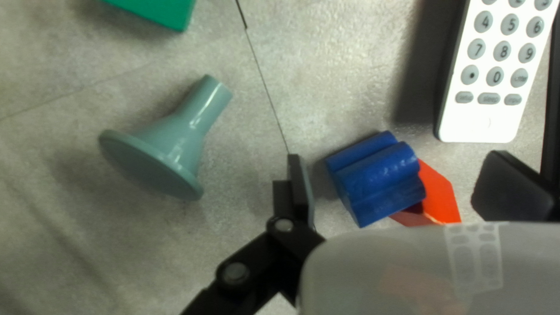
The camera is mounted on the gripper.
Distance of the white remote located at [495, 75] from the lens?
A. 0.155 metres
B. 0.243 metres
A
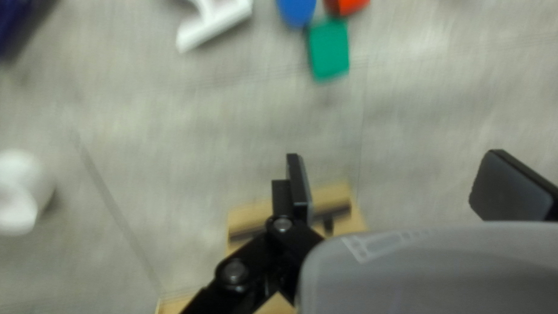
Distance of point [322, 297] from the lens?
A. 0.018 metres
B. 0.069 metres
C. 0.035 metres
B
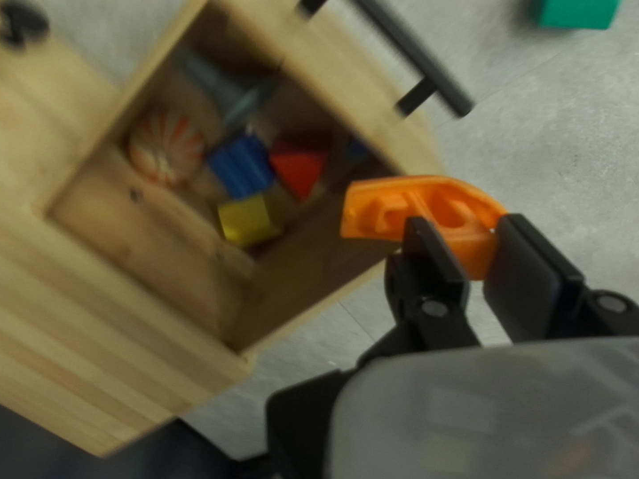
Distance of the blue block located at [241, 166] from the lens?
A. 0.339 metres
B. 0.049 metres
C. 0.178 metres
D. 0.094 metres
A
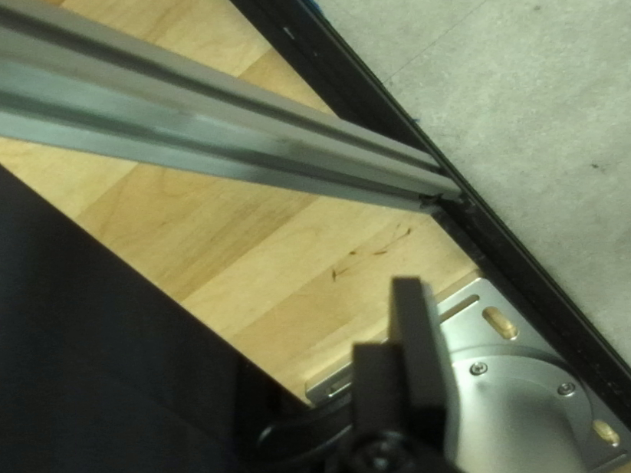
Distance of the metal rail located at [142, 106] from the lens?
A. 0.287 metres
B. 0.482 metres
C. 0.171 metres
C
